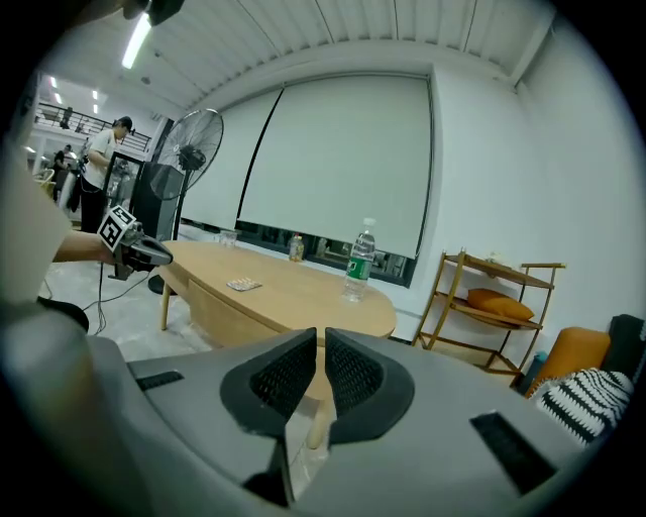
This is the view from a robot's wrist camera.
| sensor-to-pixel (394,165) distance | 102.9 cm |
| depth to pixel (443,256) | 73.9 cm |
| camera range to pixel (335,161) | 117.8 cm |
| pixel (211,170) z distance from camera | 173.9 cm |
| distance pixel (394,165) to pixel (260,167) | 131.5 cm |
